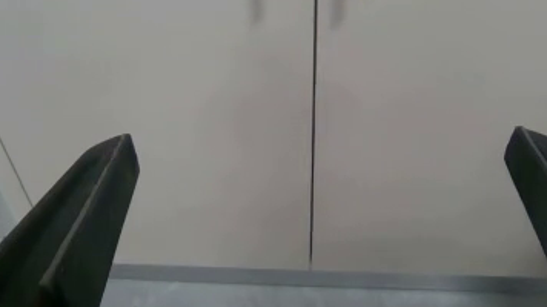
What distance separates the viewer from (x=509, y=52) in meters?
0.512

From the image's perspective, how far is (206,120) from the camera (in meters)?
0.592

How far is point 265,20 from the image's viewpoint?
0.512 m

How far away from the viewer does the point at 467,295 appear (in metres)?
0.822

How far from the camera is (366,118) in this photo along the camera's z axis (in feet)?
1.891

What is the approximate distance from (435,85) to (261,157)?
0.224 m

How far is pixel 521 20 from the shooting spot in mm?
490

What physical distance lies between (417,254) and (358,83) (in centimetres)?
30.4

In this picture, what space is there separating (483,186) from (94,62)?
19.47 inches

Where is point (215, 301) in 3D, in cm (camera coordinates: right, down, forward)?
(-9.9, 25.5, 84.1)

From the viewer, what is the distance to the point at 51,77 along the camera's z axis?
569mm

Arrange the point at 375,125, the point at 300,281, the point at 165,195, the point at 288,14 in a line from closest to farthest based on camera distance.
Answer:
the point at 288,14, the point at 375,125, the point at 165,195, the point at 300,281

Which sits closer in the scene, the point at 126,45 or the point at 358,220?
the point at 126,45

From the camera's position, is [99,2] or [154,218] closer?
[99,2]

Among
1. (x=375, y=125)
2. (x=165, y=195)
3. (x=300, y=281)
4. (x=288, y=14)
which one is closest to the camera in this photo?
(x=288, y=14)

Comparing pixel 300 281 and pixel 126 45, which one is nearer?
pixel 126 45

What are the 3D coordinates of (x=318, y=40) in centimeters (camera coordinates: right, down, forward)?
(4.7, -11.7, 52.1)

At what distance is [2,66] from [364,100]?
41.2 cm

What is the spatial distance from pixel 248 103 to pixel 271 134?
50 mm

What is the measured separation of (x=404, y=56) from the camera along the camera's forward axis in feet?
1.720

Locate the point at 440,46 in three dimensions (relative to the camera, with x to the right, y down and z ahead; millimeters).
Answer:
(174, -111, 514)

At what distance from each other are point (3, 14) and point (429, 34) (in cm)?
44.5

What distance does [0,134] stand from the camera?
625 millimetres
